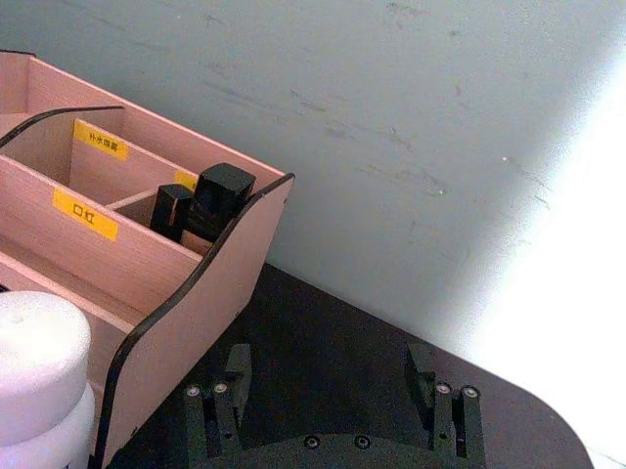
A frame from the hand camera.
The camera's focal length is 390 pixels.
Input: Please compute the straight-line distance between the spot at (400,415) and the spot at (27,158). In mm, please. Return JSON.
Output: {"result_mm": 346}
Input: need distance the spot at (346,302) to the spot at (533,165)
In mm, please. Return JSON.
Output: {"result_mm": 239}
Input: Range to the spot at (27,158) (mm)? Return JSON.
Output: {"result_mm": 271}
